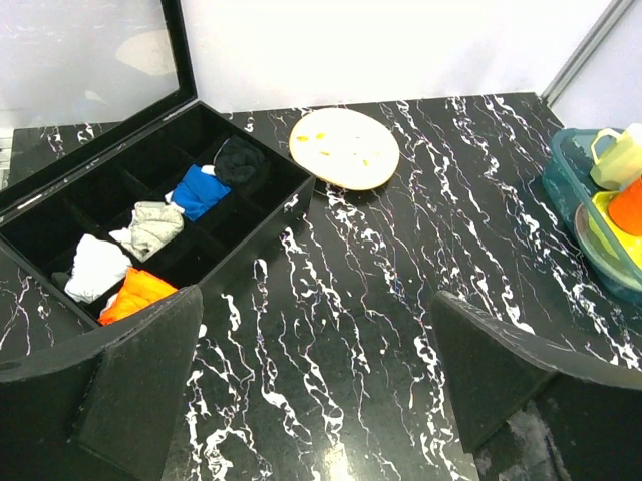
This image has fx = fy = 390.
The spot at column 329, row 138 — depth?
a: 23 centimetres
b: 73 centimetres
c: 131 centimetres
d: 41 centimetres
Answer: b
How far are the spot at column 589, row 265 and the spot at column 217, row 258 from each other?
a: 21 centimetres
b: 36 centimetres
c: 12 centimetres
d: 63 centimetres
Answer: d
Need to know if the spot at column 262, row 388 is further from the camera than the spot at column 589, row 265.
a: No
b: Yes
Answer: a
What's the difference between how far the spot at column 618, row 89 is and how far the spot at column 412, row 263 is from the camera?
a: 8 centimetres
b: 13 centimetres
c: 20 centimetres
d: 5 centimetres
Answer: c
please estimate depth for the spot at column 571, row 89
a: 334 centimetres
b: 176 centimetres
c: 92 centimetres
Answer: c
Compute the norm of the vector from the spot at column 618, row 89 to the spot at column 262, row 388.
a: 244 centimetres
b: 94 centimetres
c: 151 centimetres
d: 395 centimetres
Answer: b
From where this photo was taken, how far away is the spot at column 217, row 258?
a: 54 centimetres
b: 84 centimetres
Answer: a
